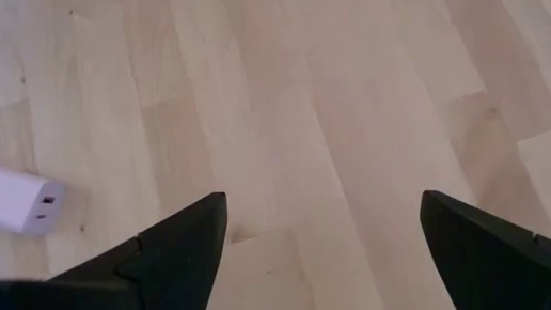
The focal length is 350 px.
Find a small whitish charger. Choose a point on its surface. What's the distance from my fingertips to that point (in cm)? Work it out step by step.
Where the fingertips would meet: pixel (329, 208), depth ≈ 10.9 cm
Small whitish charger: pixel (14, 202), depth ≈ 25.1 cm
Forward = object depth - fingertip depth = 25.1 - 10.9 = 14.2 cm
Right of the fingertips ≈ -21.6 cm
Down from the fingertips ≈ 2.1 cm
Distance = √(forward² + right² + down²) = √(14.2² + (-21.6)² + 2.1²) = 25.9 cm
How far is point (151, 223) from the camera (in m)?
0.272
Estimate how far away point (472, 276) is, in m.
0.081
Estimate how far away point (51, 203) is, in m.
0.268
